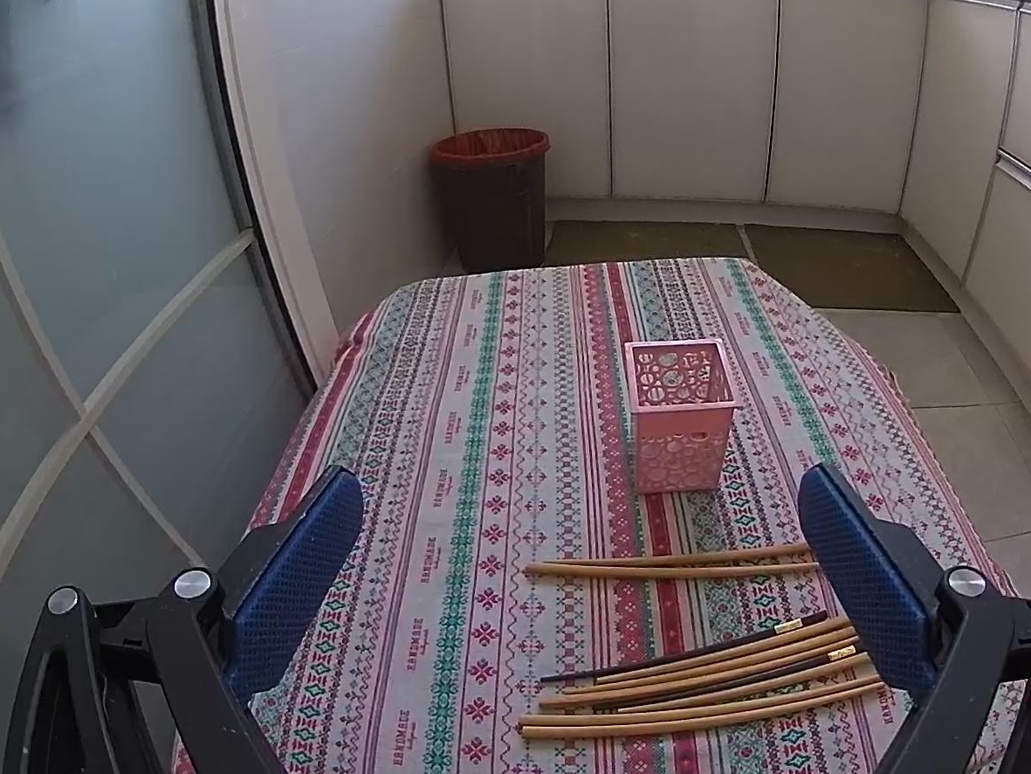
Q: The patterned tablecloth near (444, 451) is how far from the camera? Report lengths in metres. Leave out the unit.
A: 0.460
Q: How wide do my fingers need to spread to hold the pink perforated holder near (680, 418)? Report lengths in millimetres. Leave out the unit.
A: 73
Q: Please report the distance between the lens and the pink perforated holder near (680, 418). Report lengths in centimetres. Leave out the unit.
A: 36.1
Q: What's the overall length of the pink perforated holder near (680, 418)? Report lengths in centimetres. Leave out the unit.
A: 12.1
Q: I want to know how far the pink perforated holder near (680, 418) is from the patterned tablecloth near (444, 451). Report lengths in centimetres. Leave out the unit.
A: 21.9
